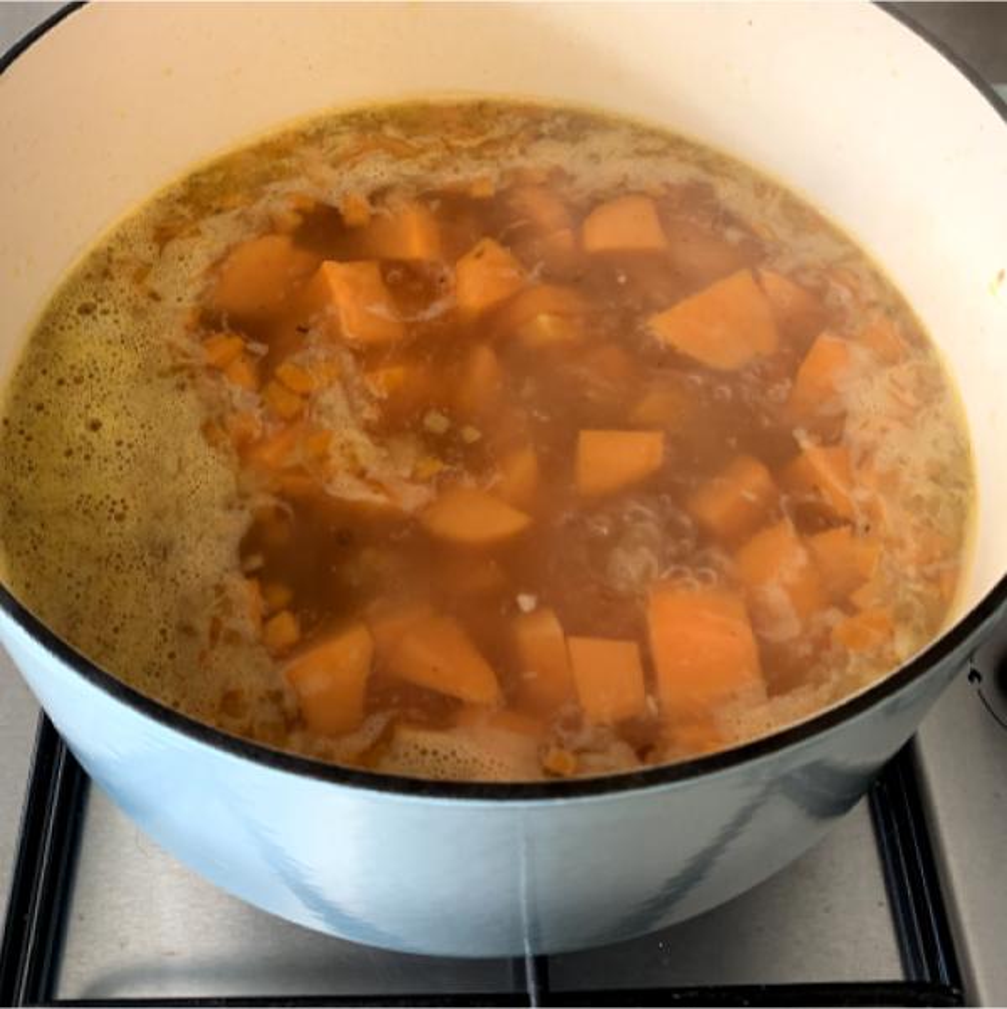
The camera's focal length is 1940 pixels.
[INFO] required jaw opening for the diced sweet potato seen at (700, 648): 2.8 cm
